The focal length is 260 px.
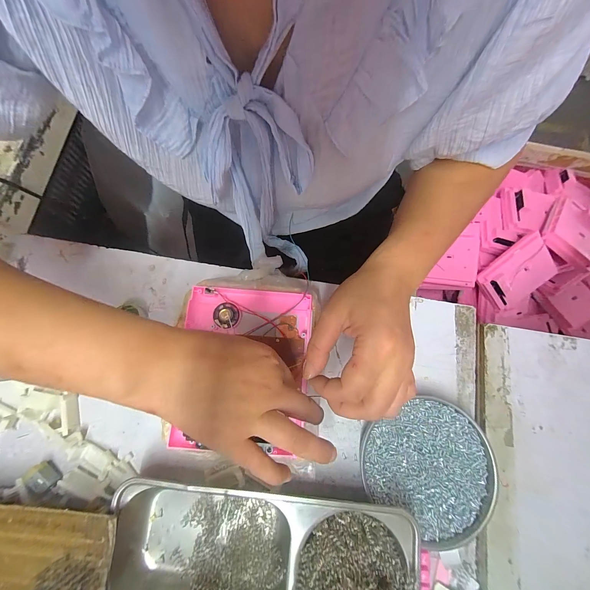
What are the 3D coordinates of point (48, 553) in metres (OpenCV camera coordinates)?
(-0.212, 0.223, 0.226)

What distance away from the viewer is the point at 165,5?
0.14 m

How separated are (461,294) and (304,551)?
2.223 feet

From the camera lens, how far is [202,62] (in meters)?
0.16

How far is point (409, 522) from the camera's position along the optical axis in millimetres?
240

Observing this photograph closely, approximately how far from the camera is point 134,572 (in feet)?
0.83

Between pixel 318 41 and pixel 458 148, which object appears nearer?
pixel 318 41

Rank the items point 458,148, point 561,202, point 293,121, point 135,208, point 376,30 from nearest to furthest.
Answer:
point 376,30, point 293,121, point 458,148, point 561,202, point 135,208

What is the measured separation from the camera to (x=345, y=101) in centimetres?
18.5

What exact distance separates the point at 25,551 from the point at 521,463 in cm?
48.3

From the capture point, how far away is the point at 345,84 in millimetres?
176

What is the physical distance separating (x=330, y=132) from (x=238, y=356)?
18.5 centimetres

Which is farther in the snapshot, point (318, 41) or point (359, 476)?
point (359, 476)

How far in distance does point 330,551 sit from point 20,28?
42.7cm

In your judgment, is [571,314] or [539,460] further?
[571,314]

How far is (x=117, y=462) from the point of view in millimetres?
283

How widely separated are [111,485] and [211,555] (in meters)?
0.13

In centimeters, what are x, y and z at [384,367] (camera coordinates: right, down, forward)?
(6.4, 5.2, 18.6)

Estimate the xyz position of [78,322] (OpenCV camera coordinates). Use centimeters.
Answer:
(-13.5, 1.7, 16.3)

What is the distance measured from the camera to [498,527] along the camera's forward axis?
0.27 metres

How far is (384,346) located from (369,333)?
1.3 cm

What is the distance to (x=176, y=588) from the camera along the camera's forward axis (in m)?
0.25

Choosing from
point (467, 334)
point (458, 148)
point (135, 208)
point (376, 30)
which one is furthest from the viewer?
point (135, 208)
